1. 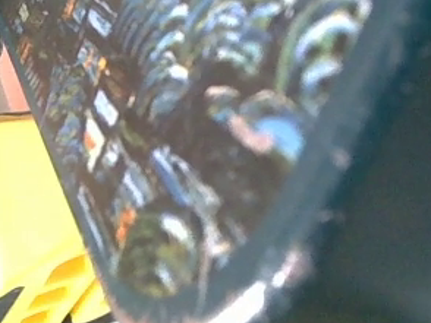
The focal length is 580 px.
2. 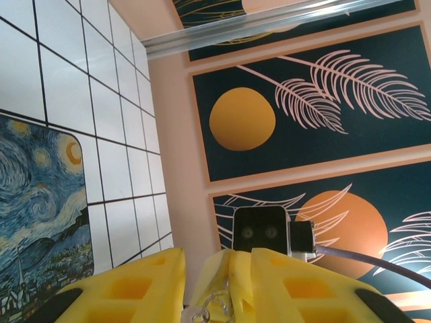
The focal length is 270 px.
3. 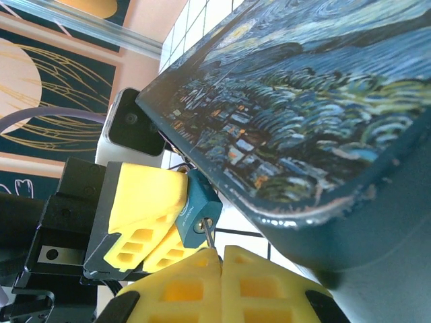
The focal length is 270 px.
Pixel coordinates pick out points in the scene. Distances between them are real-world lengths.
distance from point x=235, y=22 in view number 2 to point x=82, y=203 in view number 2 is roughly 27 inches
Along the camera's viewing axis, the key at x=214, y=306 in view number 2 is 4 inches out.
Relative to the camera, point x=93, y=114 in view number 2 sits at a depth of 16 inches.
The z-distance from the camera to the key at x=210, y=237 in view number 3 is 5 inches.
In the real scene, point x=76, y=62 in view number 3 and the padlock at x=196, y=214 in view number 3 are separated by 31 inches, point to point.
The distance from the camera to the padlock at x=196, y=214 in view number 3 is 4 inches.
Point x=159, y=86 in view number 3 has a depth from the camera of 6 inches.
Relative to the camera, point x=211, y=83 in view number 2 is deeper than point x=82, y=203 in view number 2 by 21 inches.
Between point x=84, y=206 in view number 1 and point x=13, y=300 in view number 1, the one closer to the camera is point x=84, y=206 in view number 1.
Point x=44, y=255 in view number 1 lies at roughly 4 inches from the camera.
